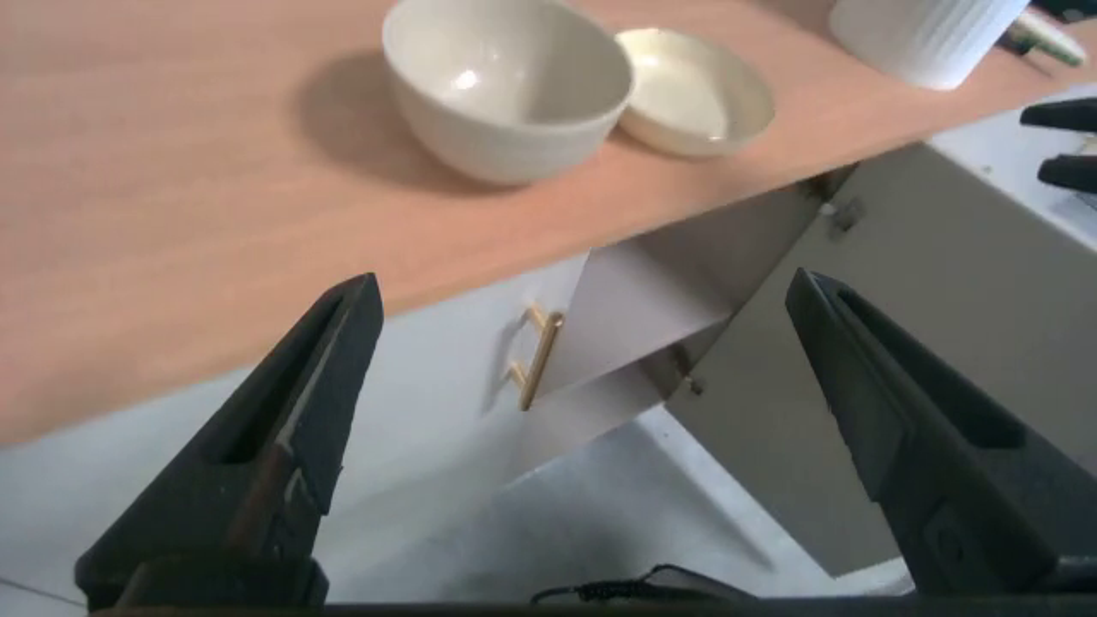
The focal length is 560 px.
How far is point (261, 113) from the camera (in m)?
0.325
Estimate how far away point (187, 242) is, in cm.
25.3
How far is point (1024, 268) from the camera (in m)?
0.507
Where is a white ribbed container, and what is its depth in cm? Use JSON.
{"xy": [923, 40], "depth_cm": 51.9}
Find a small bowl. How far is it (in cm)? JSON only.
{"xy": [545, 91], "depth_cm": 37.8}
